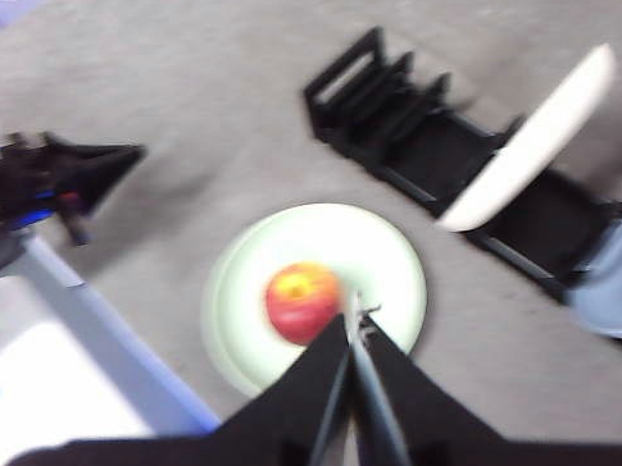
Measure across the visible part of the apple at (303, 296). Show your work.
Real span ≈ 7.0 cm
Edge pixels: (274, 326), (330, 270)
Span in pixels = sqrt((330 - 274)^2 + (326 - 270)^2) = 79 px
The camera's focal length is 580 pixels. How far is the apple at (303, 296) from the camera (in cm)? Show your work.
Depth = focal length * real span / span in pixels = 580 * 7.0 / 79 = 51.4 cm
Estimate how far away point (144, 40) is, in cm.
76.4
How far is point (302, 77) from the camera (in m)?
0.711
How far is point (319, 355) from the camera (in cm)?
10.6
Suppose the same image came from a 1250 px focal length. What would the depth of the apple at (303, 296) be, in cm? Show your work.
Depth = focal length * real span / span in pixels = 1250 * 7.0 / 79 = 110.8 cm
